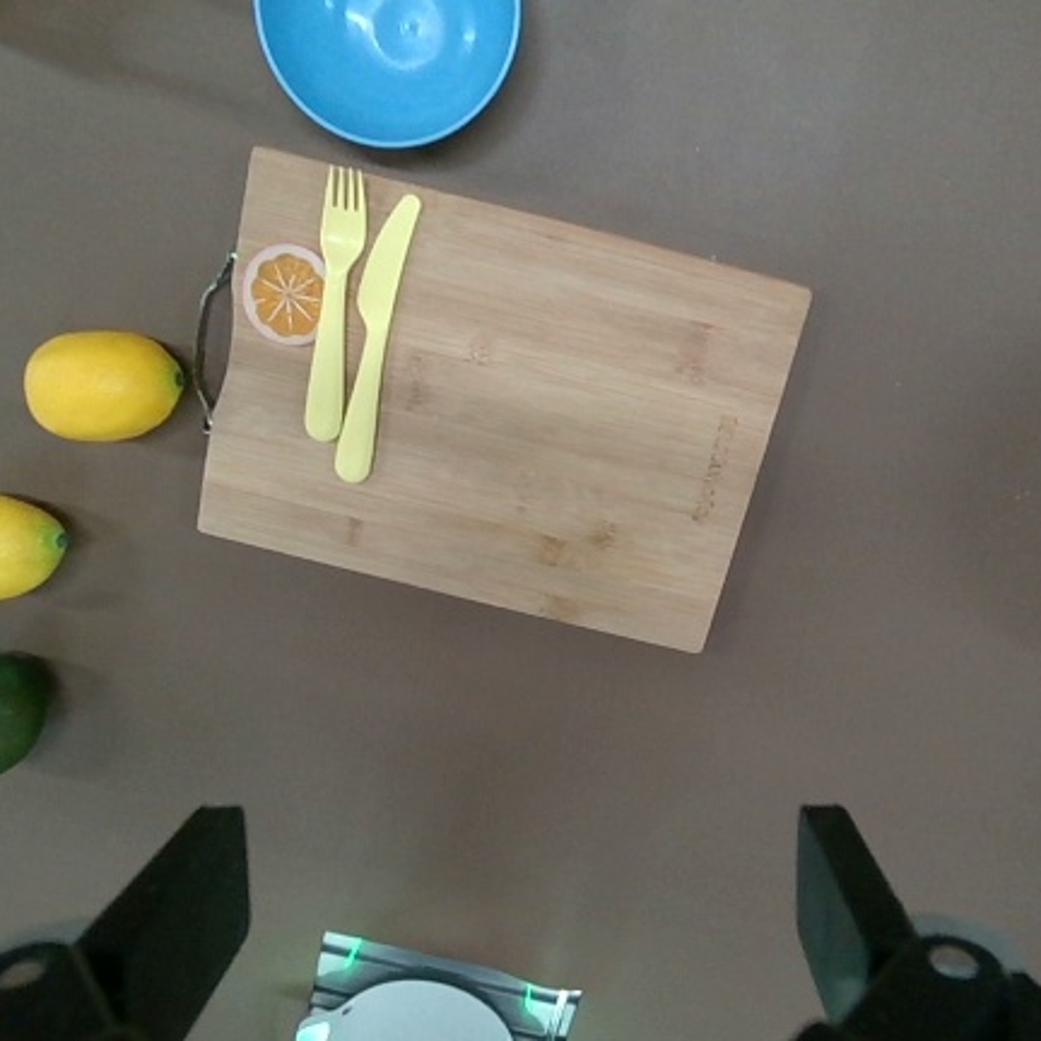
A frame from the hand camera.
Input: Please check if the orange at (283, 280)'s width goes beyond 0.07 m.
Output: no
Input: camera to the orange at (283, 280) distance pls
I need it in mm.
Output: approx. 541 mm
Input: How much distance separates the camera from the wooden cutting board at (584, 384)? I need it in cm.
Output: approx. 55.6 cm
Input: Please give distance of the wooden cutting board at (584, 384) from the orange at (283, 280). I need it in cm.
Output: approx. 18.5 cm
